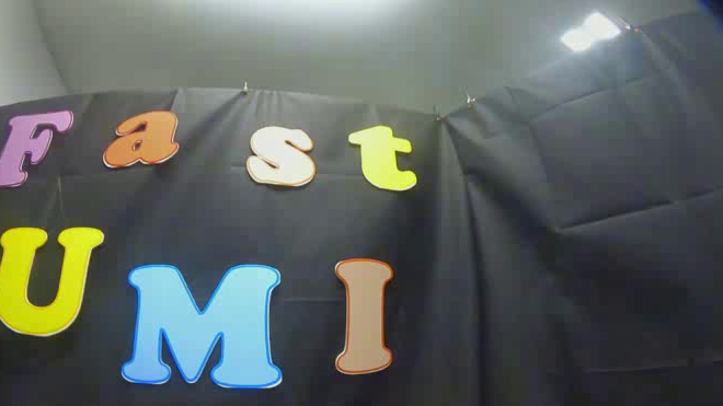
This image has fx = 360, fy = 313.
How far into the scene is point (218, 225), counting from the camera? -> 525 mm
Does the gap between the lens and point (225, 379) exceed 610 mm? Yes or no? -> no
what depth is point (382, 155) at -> 700 mm
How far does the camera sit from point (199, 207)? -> 528 mm
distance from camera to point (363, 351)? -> 514 mm
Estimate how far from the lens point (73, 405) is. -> 311 mm
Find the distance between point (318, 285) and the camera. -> 541 mm
